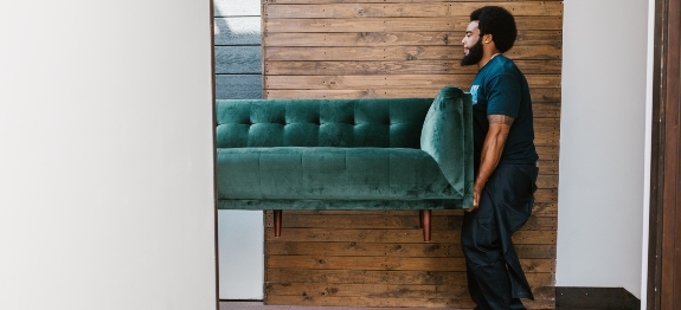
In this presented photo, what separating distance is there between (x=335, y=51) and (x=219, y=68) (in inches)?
25.6

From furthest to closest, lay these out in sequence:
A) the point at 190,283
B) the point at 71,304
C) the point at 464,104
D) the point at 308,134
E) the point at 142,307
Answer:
the point at 308,134, the point at 464,104, the point at 190,283, the point at 142,307, the point at 71,304

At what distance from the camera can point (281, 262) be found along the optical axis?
3.70 m

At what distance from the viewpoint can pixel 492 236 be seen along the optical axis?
295 centimetres

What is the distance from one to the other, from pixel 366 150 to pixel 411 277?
120 cm

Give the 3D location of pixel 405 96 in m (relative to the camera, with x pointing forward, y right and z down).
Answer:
(3.57, 0.36, -0.32)

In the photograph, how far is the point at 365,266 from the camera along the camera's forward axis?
366cm

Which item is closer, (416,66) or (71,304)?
(71,304)

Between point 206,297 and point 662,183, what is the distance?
1359mm

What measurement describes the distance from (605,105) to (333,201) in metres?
1.69

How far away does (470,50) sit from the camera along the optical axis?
3.17 metres

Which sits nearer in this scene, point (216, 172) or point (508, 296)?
point (216, 172)

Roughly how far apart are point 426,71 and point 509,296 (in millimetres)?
1282

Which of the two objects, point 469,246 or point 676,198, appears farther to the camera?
point 469,246

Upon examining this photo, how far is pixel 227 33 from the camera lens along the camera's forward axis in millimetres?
3657

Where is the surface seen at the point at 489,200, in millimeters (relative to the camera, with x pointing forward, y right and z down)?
(2954, 676, 207)

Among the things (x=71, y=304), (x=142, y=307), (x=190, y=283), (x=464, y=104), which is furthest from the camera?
(x=464, y=104)

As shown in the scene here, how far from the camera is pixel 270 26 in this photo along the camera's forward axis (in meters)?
3.61

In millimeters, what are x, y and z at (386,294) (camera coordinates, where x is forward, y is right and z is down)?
(3663, 258, 774)

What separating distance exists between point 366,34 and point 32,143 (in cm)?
272

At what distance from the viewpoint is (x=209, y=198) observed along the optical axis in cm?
180

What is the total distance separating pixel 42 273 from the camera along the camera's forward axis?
1.03m

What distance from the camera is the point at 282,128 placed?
11.1ft
